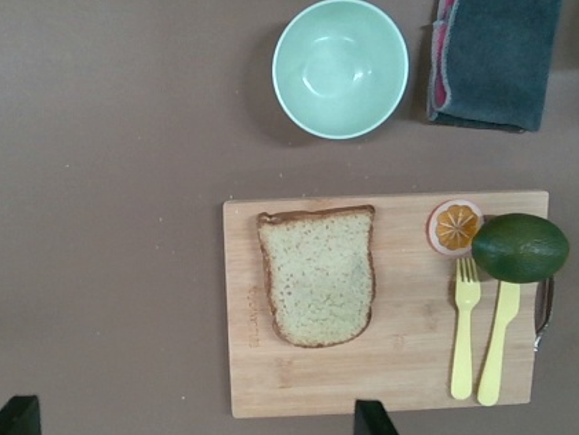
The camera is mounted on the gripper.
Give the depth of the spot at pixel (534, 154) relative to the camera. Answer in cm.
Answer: 56.2 cm
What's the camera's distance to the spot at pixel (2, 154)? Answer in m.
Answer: 0.501 m
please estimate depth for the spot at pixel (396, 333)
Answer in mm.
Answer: 576 mm
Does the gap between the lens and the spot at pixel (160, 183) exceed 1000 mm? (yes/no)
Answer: no
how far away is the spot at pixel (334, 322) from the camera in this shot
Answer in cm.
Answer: 55.0 cm
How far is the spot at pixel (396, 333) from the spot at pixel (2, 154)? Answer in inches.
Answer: 17.5 in
